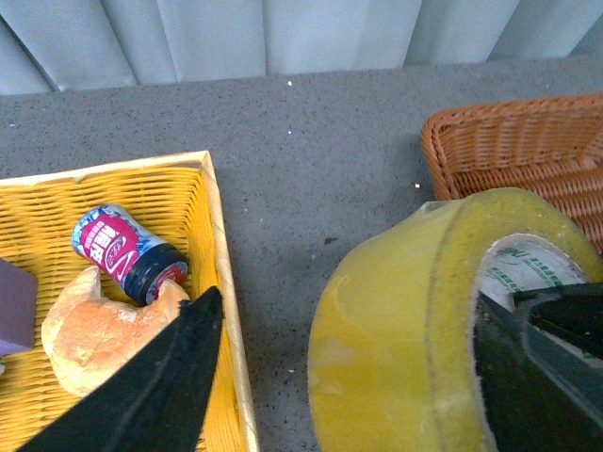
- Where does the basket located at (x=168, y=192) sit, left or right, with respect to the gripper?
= left
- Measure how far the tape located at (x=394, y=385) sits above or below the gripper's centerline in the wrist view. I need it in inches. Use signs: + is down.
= 0.1
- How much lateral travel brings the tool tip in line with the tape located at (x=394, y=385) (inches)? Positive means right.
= 0.4
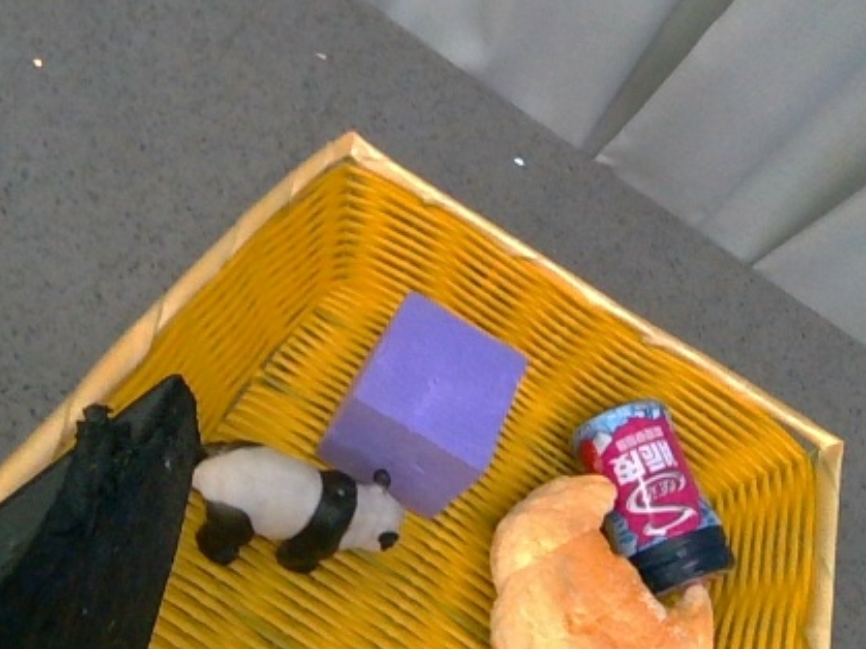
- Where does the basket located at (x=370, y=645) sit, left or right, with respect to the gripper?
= left
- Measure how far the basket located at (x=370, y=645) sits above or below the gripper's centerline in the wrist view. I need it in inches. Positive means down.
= 8.7
